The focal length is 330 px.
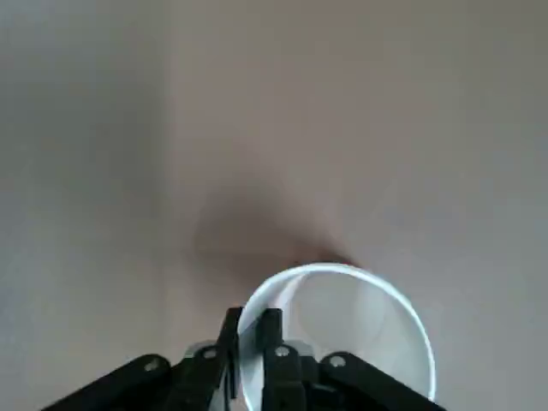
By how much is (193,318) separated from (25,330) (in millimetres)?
102

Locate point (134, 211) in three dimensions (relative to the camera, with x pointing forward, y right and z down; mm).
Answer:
(205, -87, 3)

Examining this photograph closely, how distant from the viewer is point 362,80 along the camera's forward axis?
21.1cm

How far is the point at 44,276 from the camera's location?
202 millimetres

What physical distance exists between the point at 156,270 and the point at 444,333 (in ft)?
0.618

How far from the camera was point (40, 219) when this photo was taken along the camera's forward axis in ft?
0.664

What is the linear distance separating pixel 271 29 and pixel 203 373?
0.197 m

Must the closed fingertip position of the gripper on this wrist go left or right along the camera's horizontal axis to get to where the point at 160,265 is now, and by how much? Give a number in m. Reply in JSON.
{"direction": "left", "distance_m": 0.063}

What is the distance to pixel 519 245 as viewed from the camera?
0.704ft

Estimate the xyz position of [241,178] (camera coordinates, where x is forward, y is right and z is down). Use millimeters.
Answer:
(207, -21, -18)

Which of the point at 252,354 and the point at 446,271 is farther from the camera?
the point at 446,271

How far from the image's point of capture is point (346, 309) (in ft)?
0.633

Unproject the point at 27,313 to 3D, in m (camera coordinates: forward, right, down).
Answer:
(0.202, -0.152, 0.066)

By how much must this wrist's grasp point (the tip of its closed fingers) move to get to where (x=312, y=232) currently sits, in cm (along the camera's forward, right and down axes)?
(5.3, 3.2, -3.9)

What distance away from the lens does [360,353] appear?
191 millimetres

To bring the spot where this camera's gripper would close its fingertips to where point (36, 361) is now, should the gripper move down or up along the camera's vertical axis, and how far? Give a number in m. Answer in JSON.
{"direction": "down", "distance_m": 0.040}

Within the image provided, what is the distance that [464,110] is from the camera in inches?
8.40

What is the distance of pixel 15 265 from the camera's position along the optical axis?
202mm

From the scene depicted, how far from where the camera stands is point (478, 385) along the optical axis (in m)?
0.213

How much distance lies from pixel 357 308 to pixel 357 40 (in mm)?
166

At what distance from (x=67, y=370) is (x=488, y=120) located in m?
0.310

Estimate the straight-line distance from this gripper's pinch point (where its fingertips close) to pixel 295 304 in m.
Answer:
0.044

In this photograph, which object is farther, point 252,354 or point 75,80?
point 75,80

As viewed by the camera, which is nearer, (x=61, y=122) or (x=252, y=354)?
(x=252, y=354)

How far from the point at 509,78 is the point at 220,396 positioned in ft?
0.816
